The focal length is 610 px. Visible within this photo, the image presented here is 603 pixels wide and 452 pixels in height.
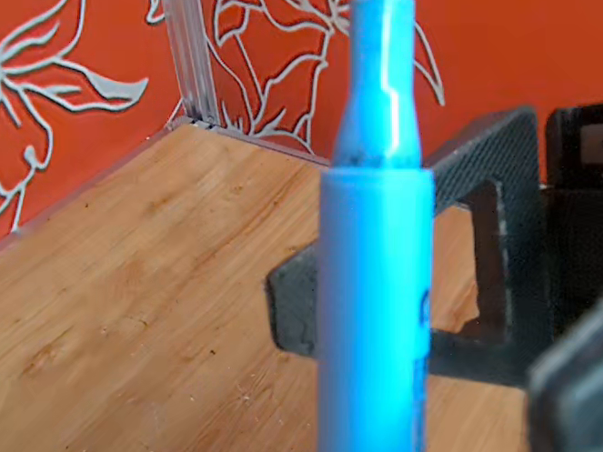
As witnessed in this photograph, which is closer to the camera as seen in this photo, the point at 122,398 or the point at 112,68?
the point at 122,398

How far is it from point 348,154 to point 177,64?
83.5cm

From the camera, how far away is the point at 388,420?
0.070 metres

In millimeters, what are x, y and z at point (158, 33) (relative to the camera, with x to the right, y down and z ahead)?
(-177, -226, 830)

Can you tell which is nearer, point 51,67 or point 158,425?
point 158,425

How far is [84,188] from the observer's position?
75.6cm

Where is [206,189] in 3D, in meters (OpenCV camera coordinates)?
(-0.104, -0.036, 0.721)

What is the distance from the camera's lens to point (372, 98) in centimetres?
7.3

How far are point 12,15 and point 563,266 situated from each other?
65.5cm

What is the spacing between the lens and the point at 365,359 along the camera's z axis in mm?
70

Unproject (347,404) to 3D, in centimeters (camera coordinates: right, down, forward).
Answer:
(0.6, 2.0, 7.1)

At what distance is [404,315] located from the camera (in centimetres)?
7.0

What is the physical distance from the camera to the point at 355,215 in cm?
7.0

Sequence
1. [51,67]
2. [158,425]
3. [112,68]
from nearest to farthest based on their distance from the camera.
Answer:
[158,425] < [51,67] < [112,68]

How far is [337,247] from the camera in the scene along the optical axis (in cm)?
7.1

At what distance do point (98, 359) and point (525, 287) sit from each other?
1.514 feet

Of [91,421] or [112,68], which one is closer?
[91,421]

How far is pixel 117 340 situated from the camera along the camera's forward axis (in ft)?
1.804

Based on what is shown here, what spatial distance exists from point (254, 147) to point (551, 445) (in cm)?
74.0

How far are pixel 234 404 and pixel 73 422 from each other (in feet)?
0.411

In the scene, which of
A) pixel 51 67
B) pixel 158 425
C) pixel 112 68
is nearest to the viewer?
pixel 158 425

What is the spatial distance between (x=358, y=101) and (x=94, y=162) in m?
0.761

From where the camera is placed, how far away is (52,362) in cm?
53.6
